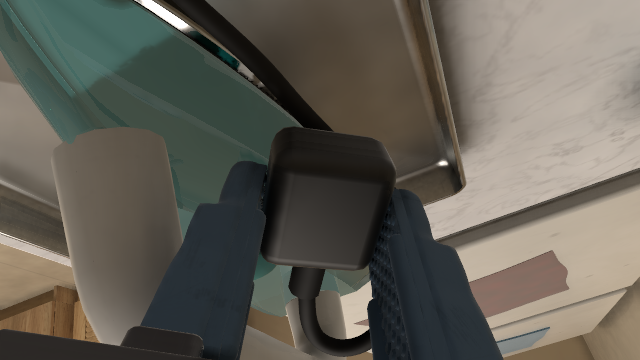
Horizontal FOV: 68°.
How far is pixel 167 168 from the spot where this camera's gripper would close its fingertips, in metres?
0.056

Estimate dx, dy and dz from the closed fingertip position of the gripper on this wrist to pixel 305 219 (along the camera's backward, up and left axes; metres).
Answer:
(0.019, 0.000, 0.004)

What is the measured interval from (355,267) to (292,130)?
0.046 meters

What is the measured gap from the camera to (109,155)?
0.489ft

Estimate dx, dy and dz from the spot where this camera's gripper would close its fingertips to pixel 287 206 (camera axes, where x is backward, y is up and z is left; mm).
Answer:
(22, 3, 9)

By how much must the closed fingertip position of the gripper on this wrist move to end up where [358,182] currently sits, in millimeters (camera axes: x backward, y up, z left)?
(24, 10, -11)

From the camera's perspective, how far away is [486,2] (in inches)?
9.31

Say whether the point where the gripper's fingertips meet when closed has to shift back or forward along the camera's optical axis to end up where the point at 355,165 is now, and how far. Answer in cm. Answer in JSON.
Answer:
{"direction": "back", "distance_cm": 2.4}

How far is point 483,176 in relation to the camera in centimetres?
40.1

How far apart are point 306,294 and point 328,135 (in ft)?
0.174

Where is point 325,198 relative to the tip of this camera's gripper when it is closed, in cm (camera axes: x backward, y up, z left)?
(2.2, 0.6, -0.2)

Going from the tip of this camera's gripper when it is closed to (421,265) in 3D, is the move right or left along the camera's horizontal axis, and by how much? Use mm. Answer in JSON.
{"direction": "right", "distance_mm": 24}

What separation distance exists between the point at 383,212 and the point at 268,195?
0.033 meters

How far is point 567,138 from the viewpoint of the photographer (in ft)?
1.236

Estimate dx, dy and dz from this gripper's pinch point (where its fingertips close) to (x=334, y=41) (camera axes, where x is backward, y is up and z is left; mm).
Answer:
(-77, 78, -7)

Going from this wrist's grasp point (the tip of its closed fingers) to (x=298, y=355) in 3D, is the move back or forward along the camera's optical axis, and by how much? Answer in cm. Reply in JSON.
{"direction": "forward", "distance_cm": 7.0}

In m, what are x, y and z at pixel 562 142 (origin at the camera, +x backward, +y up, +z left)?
(-0.381, 0.030, -0.195)

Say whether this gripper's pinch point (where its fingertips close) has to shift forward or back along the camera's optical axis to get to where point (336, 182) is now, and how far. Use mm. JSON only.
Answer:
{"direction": "back", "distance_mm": 24}

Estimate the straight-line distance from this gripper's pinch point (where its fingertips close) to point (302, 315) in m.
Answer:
0.037

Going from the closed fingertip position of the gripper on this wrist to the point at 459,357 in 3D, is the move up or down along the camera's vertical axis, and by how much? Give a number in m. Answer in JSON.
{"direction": "down", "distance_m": 0.022}
